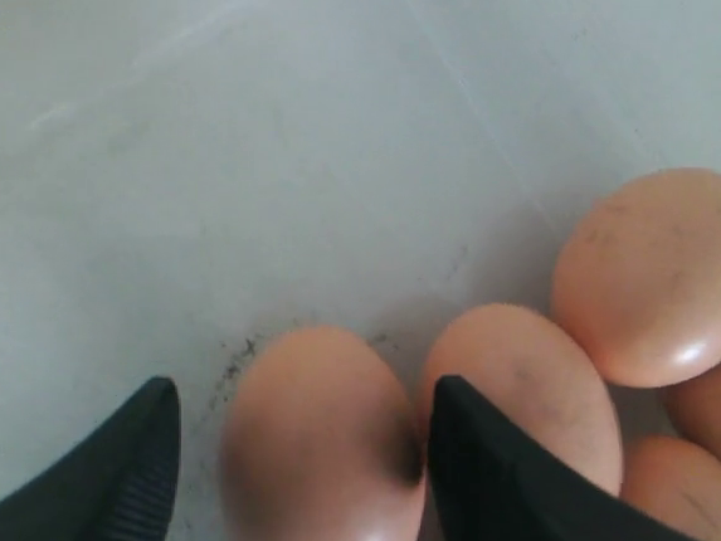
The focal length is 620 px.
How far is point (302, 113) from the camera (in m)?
0.17
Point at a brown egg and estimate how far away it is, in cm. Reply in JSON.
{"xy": [322, 471], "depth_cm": 11.3}
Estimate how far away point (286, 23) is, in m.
0.17
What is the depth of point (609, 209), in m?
0.14
